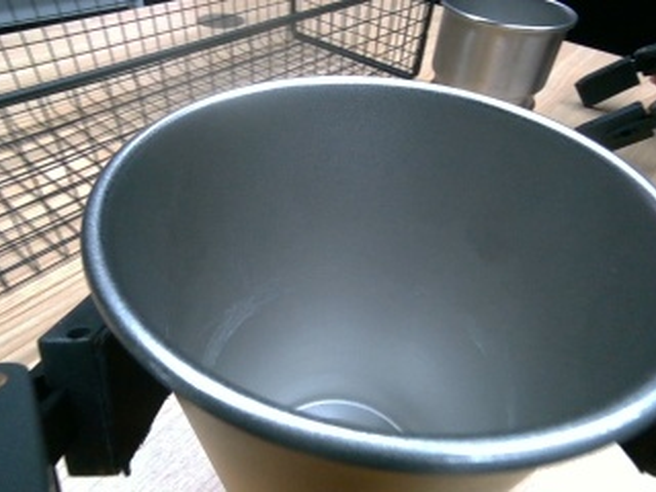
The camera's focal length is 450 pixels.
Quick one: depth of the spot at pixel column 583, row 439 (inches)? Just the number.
1.5
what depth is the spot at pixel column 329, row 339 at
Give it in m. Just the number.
0.118
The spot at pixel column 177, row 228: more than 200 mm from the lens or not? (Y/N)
N
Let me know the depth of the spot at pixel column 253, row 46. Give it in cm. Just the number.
40.8
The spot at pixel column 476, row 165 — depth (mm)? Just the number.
88
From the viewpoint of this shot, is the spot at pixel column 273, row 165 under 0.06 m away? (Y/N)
N
